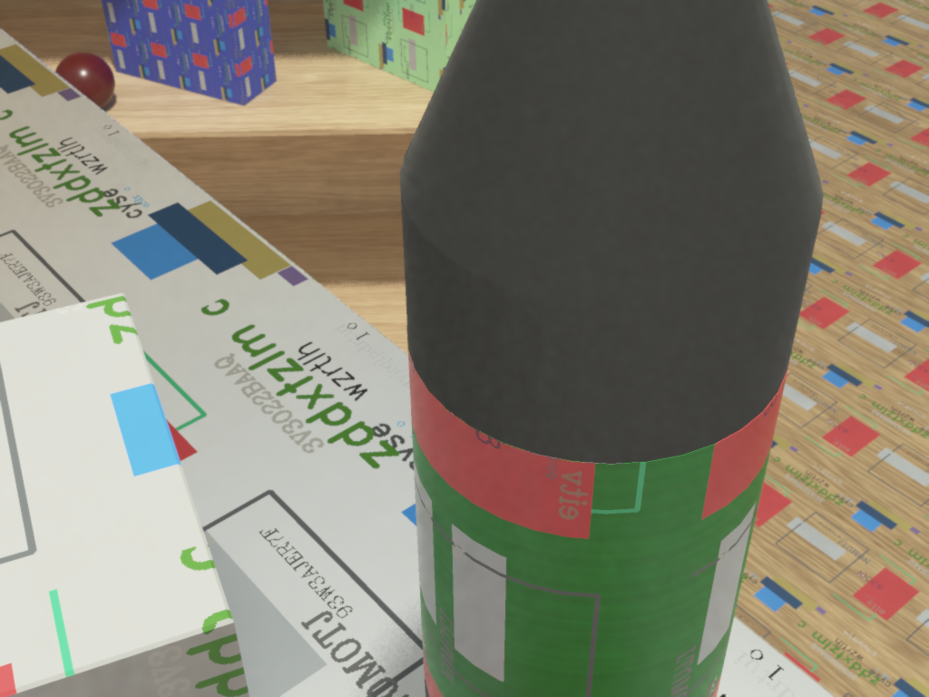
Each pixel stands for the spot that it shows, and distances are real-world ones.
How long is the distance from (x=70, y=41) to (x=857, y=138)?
4.866 ft

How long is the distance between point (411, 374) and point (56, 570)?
0.11 metres

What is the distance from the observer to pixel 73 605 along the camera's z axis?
0.28 metres

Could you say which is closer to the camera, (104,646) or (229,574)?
(104,646)

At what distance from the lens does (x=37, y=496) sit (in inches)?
12.00

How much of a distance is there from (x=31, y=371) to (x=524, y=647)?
0.549 feet

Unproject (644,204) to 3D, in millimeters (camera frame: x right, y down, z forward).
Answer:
(28, -22, 189)

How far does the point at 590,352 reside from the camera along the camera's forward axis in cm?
20.1

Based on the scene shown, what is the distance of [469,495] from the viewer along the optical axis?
0.776 ft

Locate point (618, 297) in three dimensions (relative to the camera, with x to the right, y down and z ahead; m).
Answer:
(0.024, -0.008, 0.193)

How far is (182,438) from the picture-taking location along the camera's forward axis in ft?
1.43

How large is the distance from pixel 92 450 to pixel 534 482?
0.471 ft

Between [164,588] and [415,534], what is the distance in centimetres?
13.0

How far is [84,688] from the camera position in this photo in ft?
0.89

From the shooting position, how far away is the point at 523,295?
0.20 m

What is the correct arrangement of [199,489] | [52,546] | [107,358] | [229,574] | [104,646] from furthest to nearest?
[199,489] → [229,574] → [107,358] → [52,546] → [104,646]

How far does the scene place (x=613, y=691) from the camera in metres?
0.26

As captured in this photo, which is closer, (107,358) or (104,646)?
(104,646)

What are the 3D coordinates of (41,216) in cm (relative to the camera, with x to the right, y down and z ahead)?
(-18.8, -5.9, 54.3)

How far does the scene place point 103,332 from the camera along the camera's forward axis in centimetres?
35.3

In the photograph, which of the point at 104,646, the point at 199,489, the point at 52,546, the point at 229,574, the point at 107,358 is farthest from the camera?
the point at 199,489

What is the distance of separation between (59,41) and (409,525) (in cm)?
107.1
